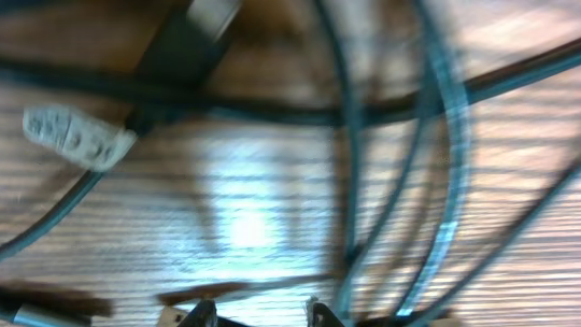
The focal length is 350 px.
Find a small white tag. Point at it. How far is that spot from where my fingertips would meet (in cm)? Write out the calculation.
Where the fingertips would meet: pixel (262, 318), depth ~ 9.5 cm
Small white tag: pixel (90, 143), depth ~ 7.6 cm
Forward = object depth - fingertip depth = 7.6 - 9.5 = -1.9 cm
Right of the fingertips ~ -3.7 cm
Down from the fingertips ~ -4.5 cm
Distance = sqrt(forward**2 + right**2 + down**2) = sqrt((-1.9)**2 + (-3.7)**2 + (-4.5)**2) = 6.1 cm
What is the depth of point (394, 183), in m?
0.096
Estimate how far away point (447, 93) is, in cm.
8.2
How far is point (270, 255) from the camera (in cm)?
10.8
